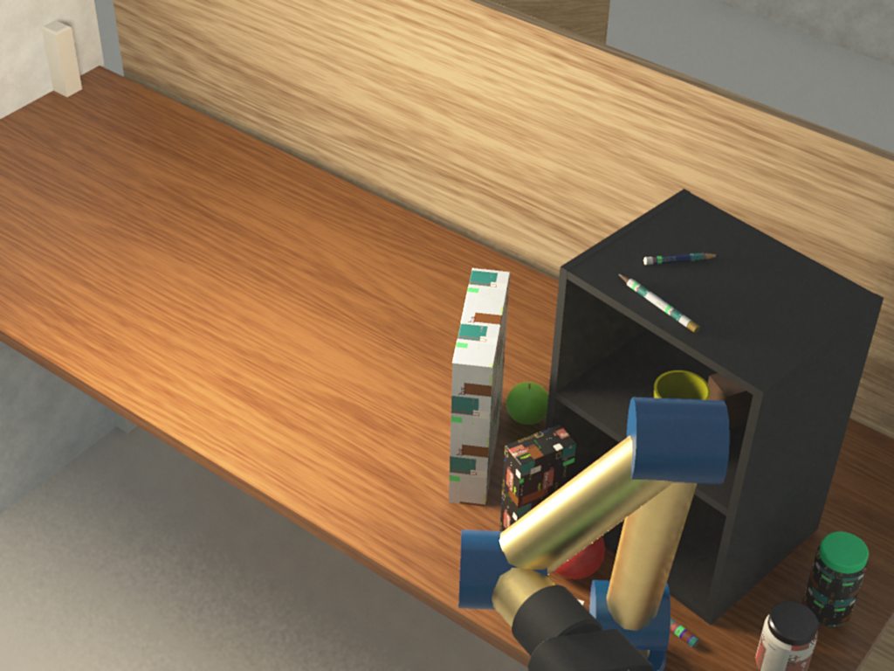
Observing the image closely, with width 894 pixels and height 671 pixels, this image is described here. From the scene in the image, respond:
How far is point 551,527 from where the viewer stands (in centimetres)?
148.0

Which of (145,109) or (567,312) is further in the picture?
(145,109)

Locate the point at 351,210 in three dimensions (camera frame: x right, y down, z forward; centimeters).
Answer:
(-17.2, -22.4, 260.0)

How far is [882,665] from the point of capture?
2.584 meters

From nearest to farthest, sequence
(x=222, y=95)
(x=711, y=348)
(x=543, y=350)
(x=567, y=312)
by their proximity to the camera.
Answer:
(x=711, y=348) < (x=567, y=312) < (x=543, y=350) < (x=222, y=95)

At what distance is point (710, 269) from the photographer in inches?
71.06

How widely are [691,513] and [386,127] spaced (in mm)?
975

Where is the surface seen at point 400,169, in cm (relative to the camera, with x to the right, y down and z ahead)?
(-8.7, -30.7, 267.5)

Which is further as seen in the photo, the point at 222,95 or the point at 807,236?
the point at 222,95

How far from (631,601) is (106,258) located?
121.2 cm

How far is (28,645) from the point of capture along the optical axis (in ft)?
9.921

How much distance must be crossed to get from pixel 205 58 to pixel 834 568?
163.8 cm

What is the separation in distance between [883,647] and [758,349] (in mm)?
1097

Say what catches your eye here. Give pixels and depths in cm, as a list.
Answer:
- pencil (677, 258): 180.8 cm

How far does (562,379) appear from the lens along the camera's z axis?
1931mm

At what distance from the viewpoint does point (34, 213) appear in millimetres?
2575

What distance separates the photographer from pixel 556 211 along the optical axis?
8.147ft

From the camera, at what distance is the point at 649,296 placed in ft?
5.744
